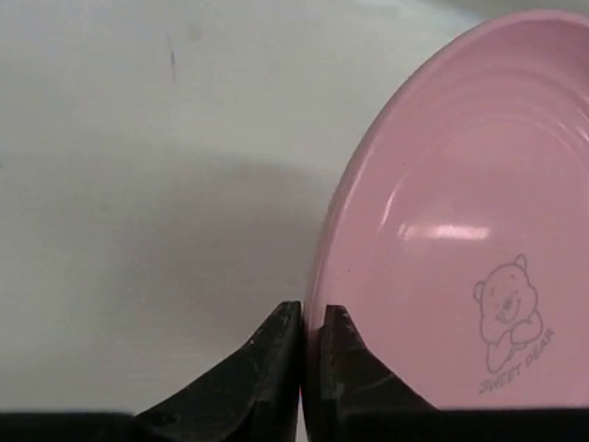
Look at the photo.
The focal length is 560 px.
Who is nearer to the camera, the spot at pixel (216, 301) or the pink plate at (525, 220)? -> the pink plate at (525, 220)
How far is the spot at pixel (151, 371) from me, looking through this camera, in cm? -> 27.7 centimeters
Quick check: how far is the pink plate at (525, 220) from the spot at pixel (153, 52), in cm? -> 21.5 centimeters
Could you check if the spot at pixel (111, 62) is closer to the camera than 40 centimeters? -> yes
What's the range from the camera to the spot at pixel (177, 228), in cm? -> 29.4 centimeters
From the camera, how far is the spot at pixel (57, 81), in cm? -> 28.5 centimeters
